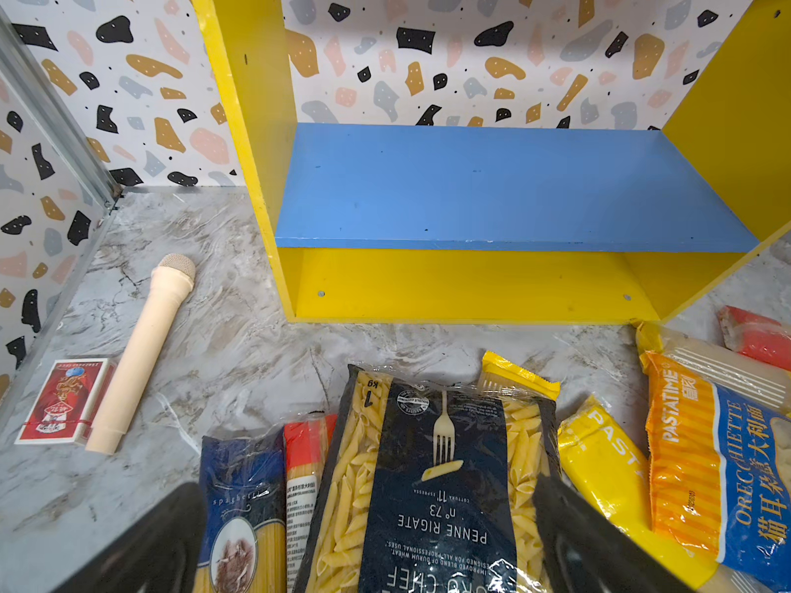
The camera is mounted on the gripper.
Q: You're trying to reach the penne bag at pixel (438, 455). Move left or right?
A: My answer: right.
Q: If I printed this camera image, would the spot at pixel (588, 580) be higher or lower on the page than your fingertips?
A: In the camera image, the spot at pixel (588, 580) appears lower than the fingertips.
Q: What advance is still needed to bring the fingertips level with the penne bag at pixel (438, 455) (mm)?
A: About 139 mm.
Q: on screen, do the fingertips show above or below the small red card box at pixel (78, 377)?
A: The fingertips appear below the small red card box at pixel (78, 377) in the photo.
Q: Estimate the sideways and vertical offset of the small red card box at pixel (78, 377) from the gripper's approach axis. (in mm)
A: The gripper should go 321 mm to the left and 138 mm down.
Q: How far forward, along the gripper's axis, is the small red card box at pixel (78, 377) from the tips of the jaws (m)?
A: Around 0.244 m forward.
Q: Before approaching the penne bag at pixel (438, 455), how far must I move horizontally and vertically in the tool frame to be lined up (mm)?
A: The sideways and vertical offset from the gripper's axis to the penne bag at pixel (438, 455) is 59 mm to the right and 138 mm down.
